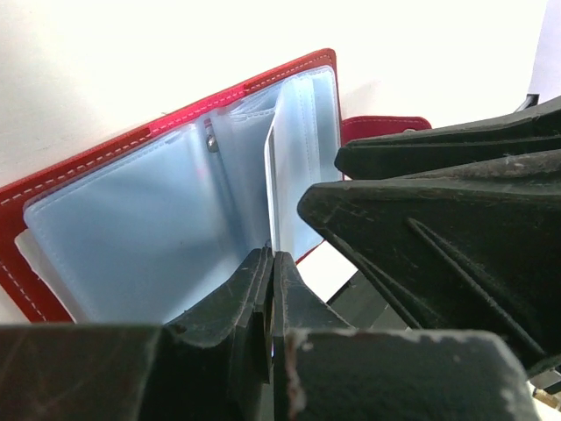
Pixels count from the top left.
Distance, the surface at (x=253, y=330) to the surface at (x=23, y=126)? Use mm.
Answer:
82 mm
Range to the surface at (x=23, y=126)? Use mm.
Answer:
The camera is 102 mm from the surface at (x=23, y=126).
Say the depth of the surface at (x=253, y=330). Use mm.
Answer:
Roughly 80 mm.
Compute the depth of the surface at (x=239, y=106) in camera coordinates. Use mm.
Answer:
The surface at (x=239, y=106) sits about 151 mm away.
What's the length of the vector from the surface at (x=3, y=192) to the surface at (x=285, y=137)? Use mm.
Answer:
106 mm or so.
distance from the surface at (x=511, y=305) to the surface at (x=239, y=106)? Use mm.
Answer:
Estimated: 115 mm.
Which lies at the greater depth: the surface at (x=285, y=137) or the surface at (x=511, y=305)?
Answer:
The surface at (x=285, y=137) is further away.
